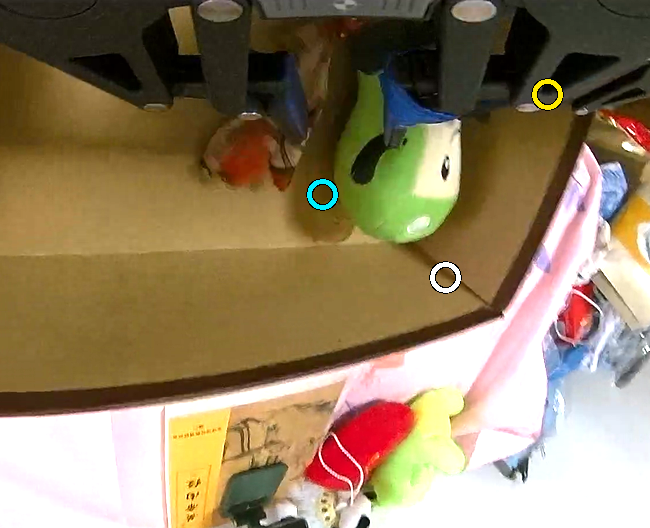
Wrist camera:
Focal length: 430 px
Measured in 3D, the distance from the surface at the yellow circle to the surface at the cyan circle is 8.6 inches.
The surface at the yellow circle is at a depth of 2.9 inches.
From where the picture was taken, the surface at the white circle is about 12.4 inches away.
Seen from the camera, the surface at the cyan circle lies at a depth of 11.3 inches.
